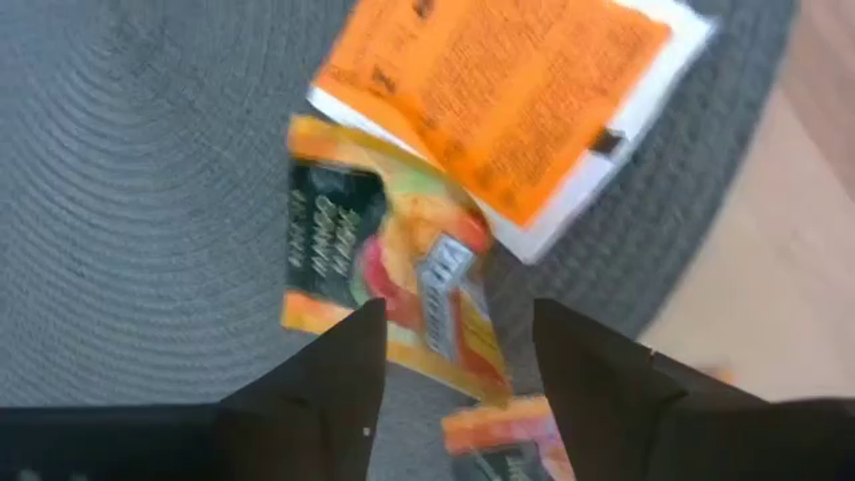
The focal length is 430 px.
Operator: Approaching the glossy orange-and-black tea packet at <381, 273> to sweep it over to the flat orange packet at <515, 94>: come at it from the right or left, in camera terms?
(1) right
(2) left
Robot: 2
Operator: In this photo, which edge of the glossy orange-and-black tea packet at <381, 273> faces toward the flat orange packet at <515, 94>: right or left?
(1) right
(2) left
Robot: 1
